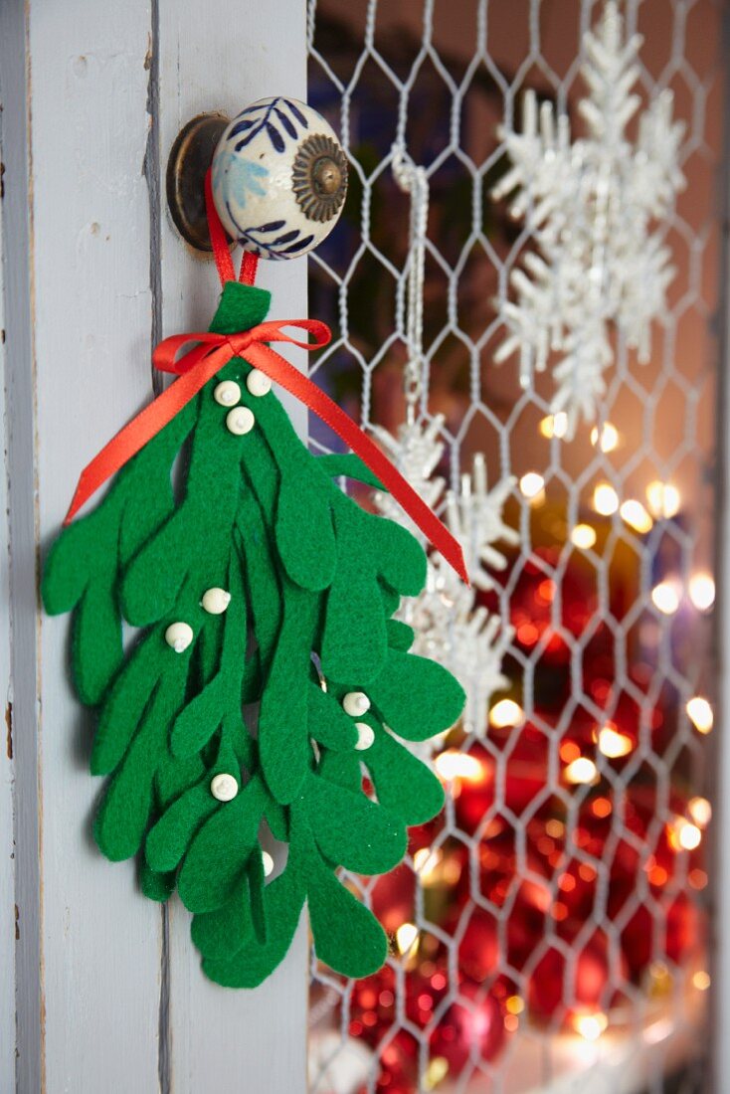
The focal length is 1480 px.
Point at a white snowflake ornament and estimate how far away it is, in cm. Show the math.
Pixel: (444, 589)
Edges: (437, 418), (476, 733)
Span in pixels = sqrt((476 - 437)**2 + (733 - 418)**2) = 317 px
True span ~ 11.0 cm
Depth = focal length * true span / span in pixels = 1480 * 11.0 / 317 = 51.4 cm
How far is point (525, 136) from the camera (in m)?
0.515
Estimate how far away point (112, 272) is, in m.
0.391
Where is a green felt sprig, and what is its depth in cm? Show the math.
Pixel: (251, 677)
Edges: (229, 283), (278, 962)
Span in pixels = sqrt((278 - 229)**2 + (962 - 283)**2) = 681 px
True span ~ 18.1 cm
Depth = focal length * true span / span in pixels = 1480 * 18.1 / 681 = 39.3 cm
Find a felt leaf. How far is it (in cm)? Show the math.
Pixel: (194, 513)
Edges: (145, 625), (225, 369)
Span in pixels = sqrt((225 - 145)**2 + (625 - 369)**2) = 268 px
True span ~ 6.9 cm
Depth = focal length * true span / span in pixels = 1480 * 6.9 / 268 = 38.1 cm
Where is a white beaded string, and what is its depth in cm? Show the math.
Pixel: (416, 273)
Edges: (399, 143), (414, 422)
Span in pixels = sqrt((414 - 399)**2 + (422 - 143)**2) = 279 px
True span ~ 9.2 cm
Depth = focal length * true span / span in pixels = 1480 * 9.2 / 279 = 48.8 cm
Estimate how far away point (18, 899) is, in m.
0.394
